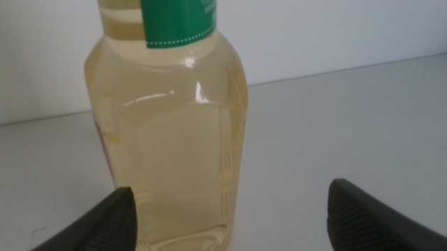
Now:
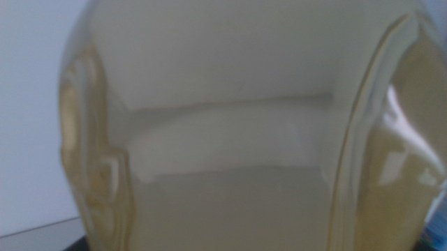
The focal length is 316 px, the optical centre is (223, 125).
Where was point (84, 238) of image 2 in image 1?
on the gripper
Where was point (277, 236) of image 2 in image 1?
moved
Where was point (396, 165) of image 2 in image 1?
out of view
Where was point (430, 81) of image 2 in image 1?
out of view
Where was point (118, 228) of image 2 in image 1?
on the gripper
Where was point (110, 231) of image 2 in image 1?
on the gripper
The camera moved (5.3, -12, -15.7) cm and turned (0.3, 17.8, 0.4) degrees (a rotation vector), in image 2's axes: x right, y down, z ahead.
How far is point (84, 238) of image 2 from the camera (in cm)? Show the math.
In image 1: it moves with the camera, so can't triangulate
Depth ≈ 8.2 cm
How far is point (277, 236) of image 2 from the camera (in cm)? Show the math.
In image 1: it moved, so can't triangulate
Depth ≈ 8.6 cm
